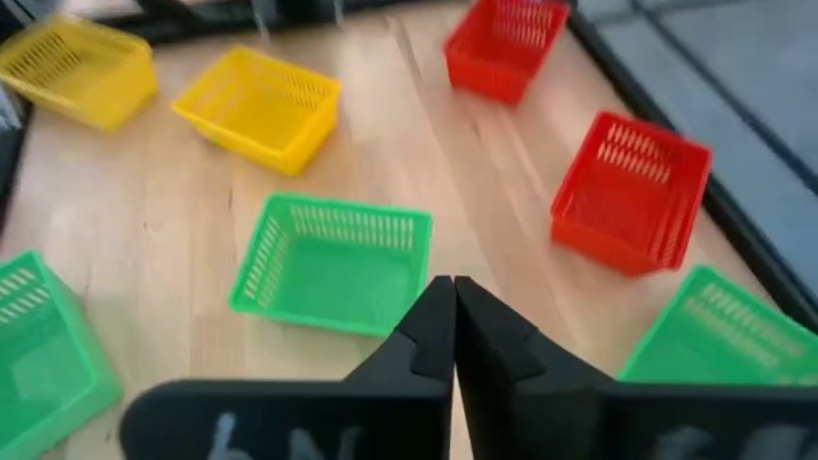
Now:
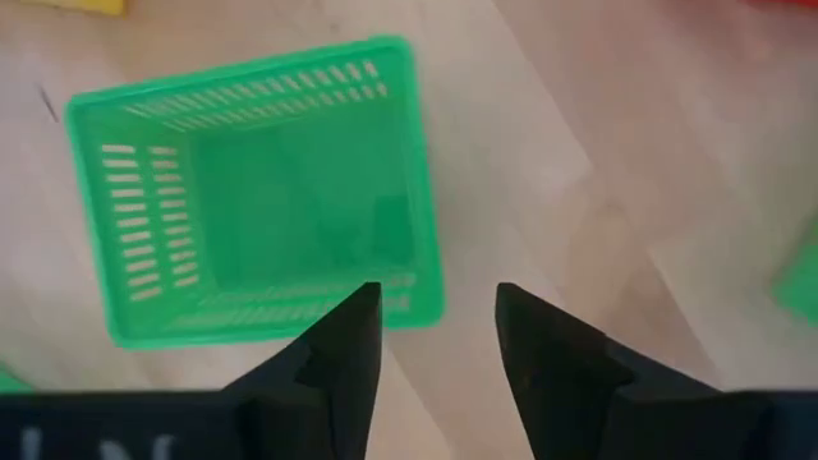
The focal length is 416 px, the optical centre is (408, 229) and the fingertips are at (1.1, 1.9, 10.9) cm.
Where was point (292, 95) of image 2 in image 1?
[366, 230]
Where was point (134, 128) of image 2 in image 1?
[285, 218]
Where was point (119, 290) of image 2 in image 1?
[241, 286]
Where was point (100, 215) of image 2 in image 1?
[252, 251]
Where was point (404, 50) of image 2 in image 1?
[430, 220]
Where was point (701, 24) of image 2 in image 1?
[560, 258]
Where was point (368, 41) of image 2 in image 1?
[415, 210]
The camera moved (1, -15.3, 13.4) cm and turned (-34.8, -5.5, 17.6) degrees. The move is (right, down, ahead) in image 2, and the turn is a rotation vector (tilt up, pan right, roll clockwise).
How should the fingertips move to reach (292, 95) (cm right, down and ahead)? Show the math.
In image 1: (366, 230)
Lens distortion: small
Without the rotation = (366, 230) rotated by (34.8, 5.5, -17.6) degrees = (360, -43)
Shift in y = -43 - 95 = -138 px
Pixels from centre = -43 - 229 = -272 px
Depth = (focal length * move down - pixels from centre * move ahead) / shift = (416 * (-15.3) - (-272) * 13.4) / (-138) = (-6364.8 - (-3644.8)) / (-138) = -2720 / (-138) = 19.7 cm
Right of the camera = (x - centre x) * depth / focal length = (292 - 408) * 19.7 / 416 = -5.5 cm
Down from the camera = (y - centre y) * depth / focal length = (95 - 229) * 19.7 / 416 = -6.3 cm
From the fingertips = (right, down, depth) - fingertips = (-5.5, -6.3, 19.7) - (1.1, 1.9, 10.9) = (-6.6, -8.2, 8.8) cm
Is that point where the fingertips would close? no
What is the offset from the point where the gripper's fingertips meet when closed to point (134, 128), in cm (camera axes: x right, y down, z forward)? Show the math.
In image 1: (285, 218)
Lens distortion: small
Without the rotation = (285, 218) rotated by (34.8, 5.5, -17.6) degrees = (267, -23)
Shift in y = -23 - 128 = -151 px
Pixels from centre = -23 - 229 = -252 px
Depth = (focal length * move down - pixels from centre * move ahead) / shift = (416 * (-15.3) - (-252) * 13.4) / (-151) = (-6364.8 - (-3376.8)) / (-151) = -2988 / (-151) = 19.8 cm
Right of the camera: about -13.2 cm
Down from the camera: about -4.9 cm
From the fingertips = (right, down, depth) - fingertips = (-13.2, -4.9, 19.8) - (1.1, 1.9, 10.9) = (-14.3, -6.8, 8.9) cm
Is that point where the fingertips would close? no
